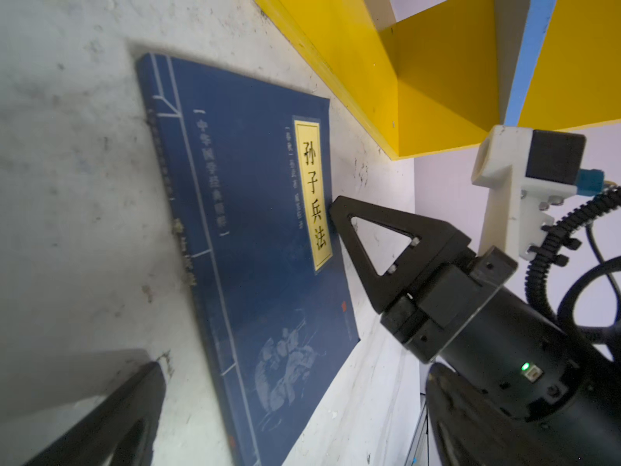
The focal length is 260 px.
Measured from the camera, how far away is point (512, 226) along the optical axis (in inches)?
6.14

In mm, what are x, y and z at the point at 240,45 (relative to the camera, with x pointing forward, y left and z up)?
(134, 37, 91)

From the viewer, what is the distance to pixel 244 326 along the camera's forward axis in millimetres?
131

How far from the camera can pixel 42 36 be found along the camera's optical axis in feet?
0.23

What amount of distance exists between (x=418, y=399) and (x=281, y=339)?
0.51 metres

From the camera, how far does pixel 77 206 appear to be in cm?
7.6

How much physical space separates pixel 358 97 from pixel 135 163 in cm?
22.2

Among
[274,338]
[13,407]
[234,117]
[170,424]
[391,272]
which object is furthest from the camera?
[391,272]

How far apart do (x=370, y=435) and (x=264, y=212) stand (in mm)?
277

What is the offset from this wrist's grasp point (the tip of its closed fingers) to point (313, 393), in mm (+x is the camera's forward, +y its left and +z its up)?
(90, -6, -56)

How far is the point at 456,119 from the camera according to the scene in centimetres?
36.0

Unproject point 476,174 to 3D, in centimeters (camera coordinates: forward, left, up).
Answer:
(19.3, -11.9, 4.0)

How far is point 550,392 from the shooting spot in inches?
5.67

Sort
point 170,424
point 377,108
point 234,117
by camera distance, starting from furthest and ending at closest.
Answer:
point 377,108, point 234,117, point 170,424

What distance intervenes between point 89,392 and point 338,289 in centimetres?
17.1

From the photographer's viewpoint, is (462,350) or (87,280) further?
(462,350)

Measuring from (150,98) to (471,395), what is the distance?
14.1 centimetres

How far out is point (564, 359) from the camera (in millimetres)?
146

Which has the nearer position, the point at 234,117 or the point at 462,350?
the point at 234,117

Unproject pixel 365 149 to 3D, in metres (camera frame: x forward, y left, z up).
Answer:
(0.306, -0.063, 0.091)

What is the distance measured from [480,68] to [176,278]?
1.378 ft

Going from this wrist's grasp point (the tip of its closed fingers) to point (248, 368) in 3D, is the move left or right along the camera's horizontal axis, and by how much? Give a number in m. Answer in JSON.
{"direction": "left", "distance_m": 0.027}

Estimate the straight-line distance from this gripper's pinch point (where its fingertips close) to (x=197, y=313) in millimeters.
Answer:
49

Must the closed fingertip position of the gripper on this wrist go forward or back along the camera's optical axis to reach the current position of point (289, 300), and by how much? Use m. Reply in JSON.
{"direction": "forward", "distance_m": 0.066}

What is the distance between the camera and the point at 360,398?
0.27 m

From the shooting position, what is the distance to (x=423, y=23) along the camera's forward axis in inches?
15.04

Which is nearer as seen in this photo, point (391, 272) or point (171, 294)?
point (171, 294)
